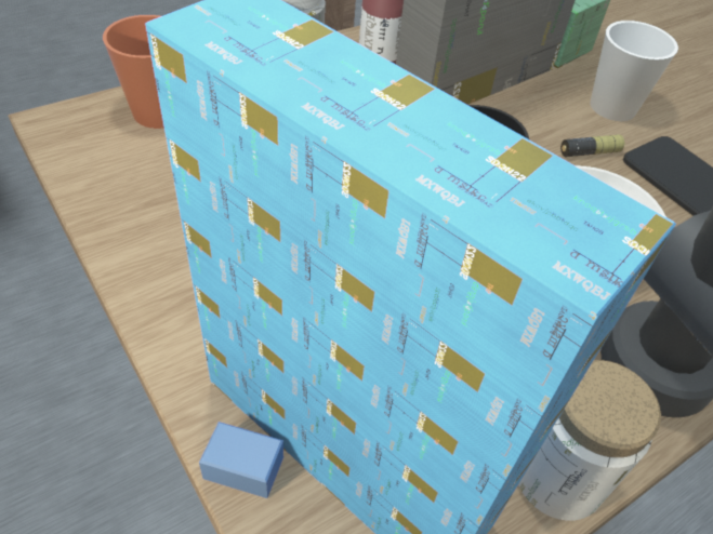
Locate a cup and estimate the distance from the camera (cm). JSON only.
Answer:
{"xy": [628, 69], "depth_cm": 68.7}

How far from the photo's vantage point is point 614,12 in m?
0.912

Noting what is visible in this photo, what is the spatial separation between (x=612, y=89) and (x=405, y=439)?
0.542m

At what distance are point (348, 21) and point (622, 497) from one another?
6.275 ft

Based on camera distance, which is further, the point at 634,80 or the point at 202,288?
the point at 634,80

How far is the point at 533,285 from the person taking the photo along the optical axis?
8.01 inches

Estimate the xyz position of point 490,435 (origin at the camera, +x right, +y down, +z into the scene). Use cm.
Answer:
(5.4, 6.8, 26.7)

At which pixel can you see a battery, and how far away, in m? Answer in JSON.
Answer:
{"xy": [592, 145], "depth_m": 0.684}

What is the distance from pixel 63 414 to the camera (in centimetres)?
134.1

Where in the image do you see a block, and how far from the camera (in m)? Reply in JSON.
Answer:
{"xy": [241, 459], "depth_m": 0.424}

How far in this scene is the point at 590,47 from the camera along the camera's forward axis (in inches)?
32.62

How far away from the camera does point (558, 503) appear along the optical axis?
1.369 feet

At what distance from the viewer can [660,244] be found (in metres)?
0.220

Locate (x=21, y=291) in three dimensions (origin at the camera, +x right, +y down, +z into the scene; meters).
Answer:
(-0.750, 0.054, 1.532)

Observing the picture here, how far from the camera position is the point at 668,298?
44.6 centimetres

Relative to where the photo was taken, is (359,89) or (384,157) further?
(359,89)

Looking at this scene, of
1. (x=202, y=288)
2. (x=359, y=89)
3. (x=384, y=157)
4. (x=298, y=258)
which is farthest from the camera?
(x=202, y=288)

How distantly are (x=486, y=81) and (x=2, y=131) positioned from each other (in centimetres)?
161.4

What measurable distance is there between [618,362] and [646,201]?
19.6cm

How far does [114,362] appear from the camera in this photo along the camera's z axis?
1.426 meters

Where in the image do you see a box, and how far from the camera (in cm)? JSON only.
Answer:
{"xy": [384, 264], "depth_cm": 25.3}
